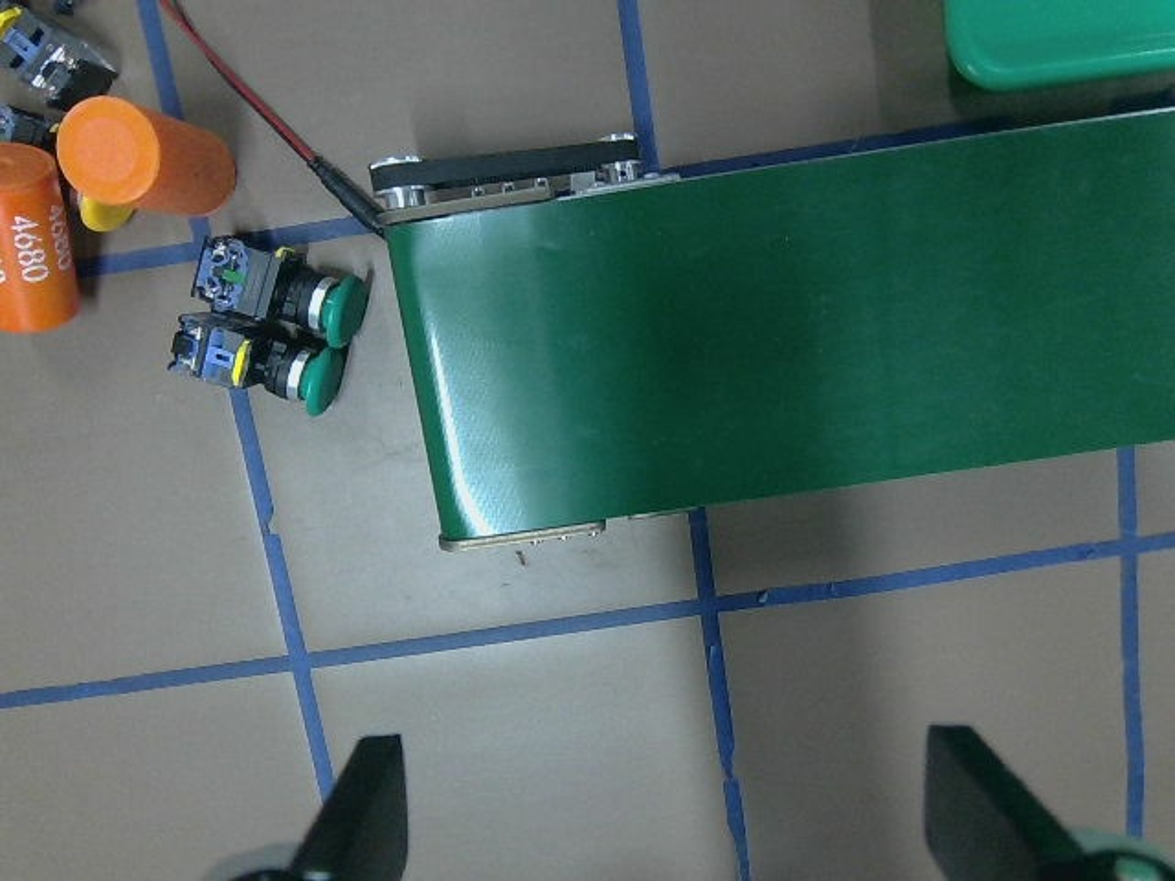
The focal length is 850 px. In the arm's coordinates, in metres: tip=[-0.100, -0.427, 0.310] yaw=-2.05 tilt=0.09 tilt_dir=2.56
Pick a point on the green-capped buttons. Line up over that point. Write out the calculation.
Green-capped buttons: at (296, 373)
Where the gripper would land: (623, 462)
Error right in the picture: about -0.166 m
Error up in the picture: about 0.039 m
Picture right, in the arm's axes = (cos(yaw), sin(yaw)) = (cos(-2.05), sin(-2.05)) = (-0.461, -0.887)
Picture up, in the arm's axes = (-sin(yaw), cos(yaw)) = (0.887, -0.461)
Move = error right * picture right + error up * picture up = -0.166 * (-0.461, -0.887) + 0.039 * (0.887, -0.461) = (0.111, 0.129) m
Goal = tip + move = (-0.100, -0.427) + (0.111, 0.129) = (0.011, -0.298) m
Distance to move = sqrt(0.111^2 + 0.129^2) = 0.170 m
Lined up before the move (within 0.02 m)? 0.170 >= 0.02, so no
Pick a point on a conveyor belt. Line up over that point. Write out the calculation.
Conveyor belt: at (790, 331)
Where the gripper would land: (623, 462)
Error right in the picture: about 0.077 m
Error up in the picture: about 0.060 m
Picture right, in the arm's axes = (cos(yaw), sin(yaw)) = (cos(-2.05), sin(-2.05)) = (-0.461, -0.887)
Picture up, in the arm's axes = (-sin(yaw), cos(yaw)) = (0.887, -0.461)
Move = error right * picture right + error up * picture up = 0.077 * (-0.461, -0.887) + 0.060 * (0.887, -0.461) = (0.018, -0.096) m
Goal = tip + move = (-0.100, -0.427) + (0.018, -0.096) = (-0.082, -0.523) m
Distance to move = sqrt(0.018^2 + (-0.096)^2) = 0.098 m
Lined up before the move (within 0.02 m)? 0.098 >= 0.02, so no
